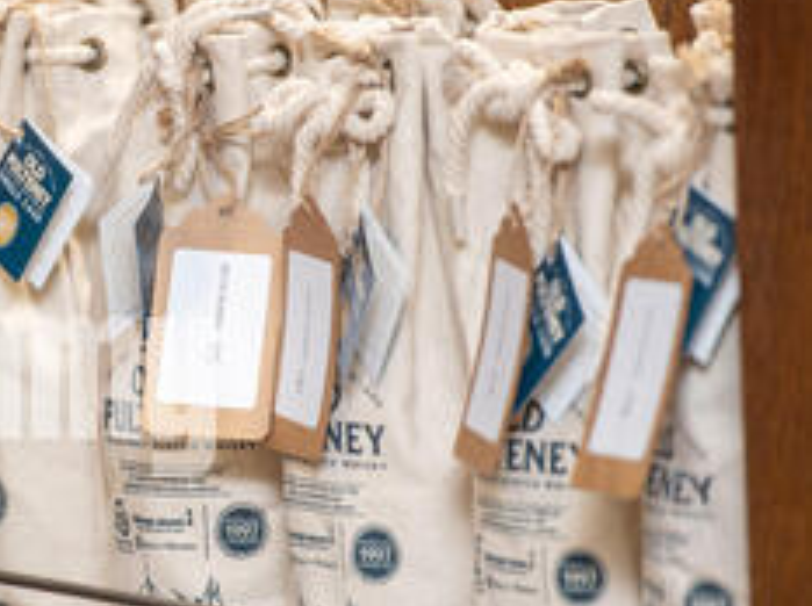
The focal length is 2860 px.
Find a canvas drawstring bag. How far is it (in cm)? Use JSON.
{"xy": [695, 440], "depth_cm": 117.4}
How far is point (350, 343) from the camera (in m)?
1.29
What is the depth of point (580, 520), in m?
1.23
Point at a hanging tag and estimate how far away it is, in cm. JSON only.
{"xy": [636, 370], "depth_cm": 116.0}
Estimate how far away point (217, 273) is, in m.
1.29
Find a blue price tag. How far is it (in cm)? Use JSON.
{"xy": [709, 269], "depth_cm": 114.9}
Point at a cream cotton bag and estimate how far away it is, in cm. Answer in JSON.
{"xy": [531, 492], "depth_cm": 123.5}
